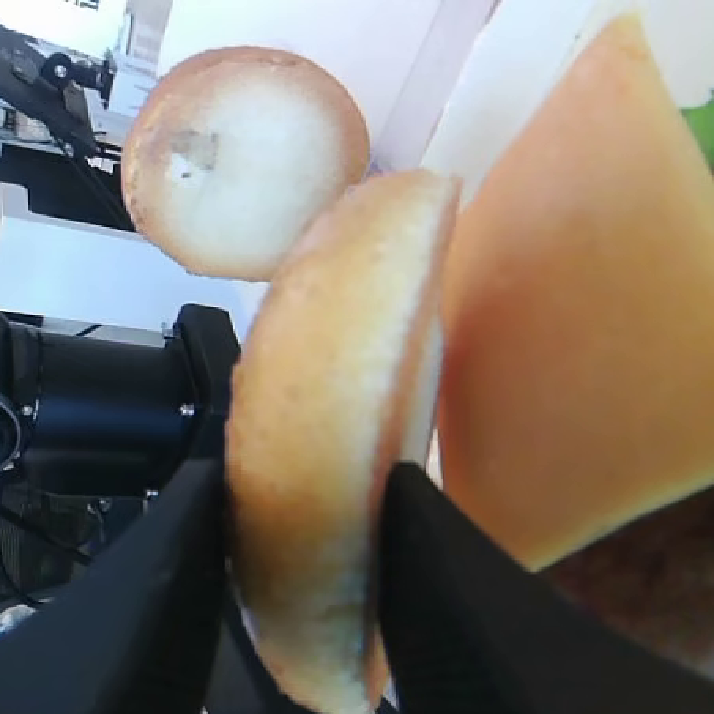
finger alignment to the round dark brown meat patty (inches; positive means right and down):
[+2.6, +0.5]
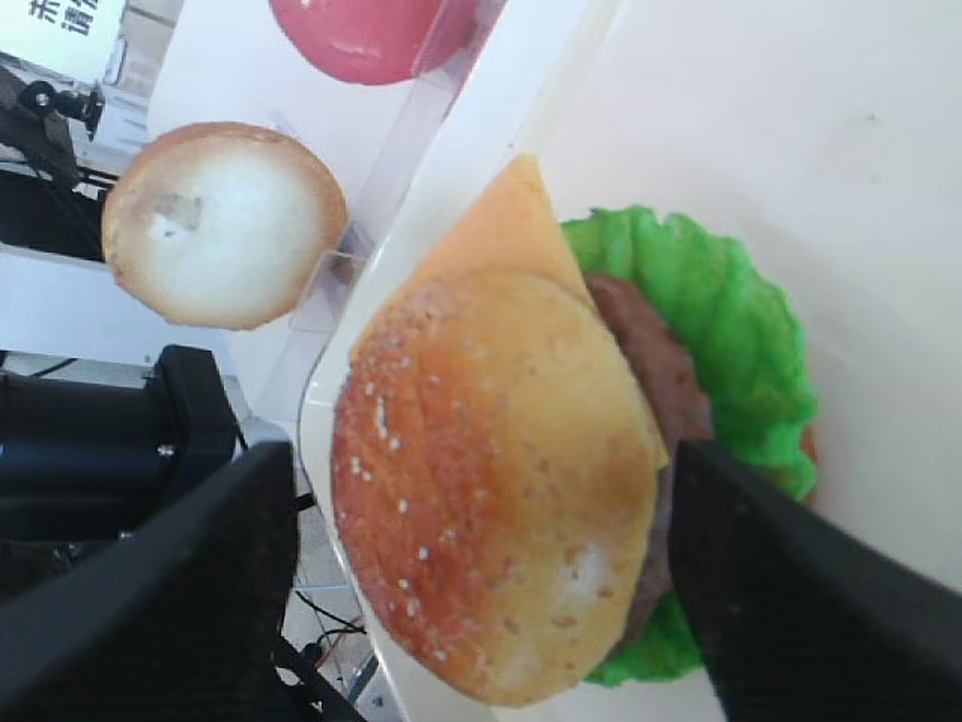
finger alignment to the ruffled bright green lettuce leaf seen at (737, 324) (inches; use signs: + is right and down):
[+2.2, -0.5]
